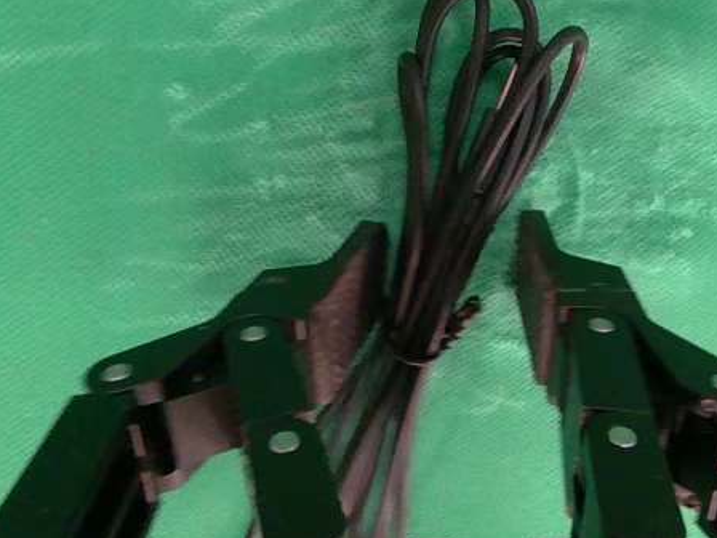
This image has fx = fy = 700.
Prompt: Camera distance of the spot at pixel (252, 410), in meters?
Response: 0.100 m

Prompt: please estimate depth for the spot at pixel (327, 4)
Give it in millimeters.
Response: 146 mm

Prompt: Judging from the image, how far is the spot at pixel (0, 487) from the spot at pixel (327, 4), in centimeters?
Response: 13.6 cm

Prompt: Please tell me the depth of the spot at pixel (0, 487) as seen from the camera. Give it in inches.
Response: 6.9 in

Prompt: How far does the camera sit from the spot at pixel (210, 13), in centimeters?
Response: 14.6 cm

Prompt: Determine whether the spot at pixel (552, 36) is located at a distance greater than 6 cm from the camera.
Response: yes

